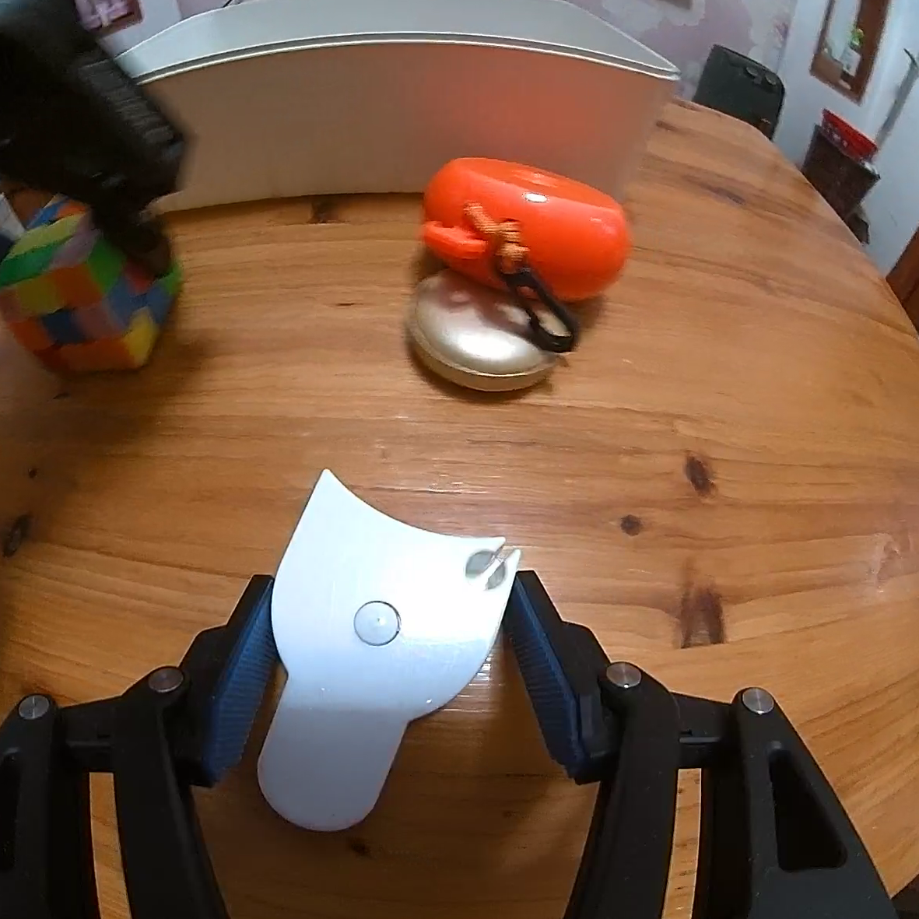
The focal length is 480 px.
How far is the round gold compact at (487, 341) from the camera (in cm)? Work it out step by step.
True span ≈ 5.0 cm
Opposite edges: (409, 307), (551, 370)
Span in the image = √((551 - 409)² + (370 - 307)²) = 155 px
Distance from the camera = focal length × true span / span in the image = 480 × 5.0 / 155 = 15.5 cm
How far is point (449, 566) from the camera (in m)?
0.110
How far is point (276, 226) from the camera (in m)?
0.201
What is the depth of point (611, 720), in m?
0.067
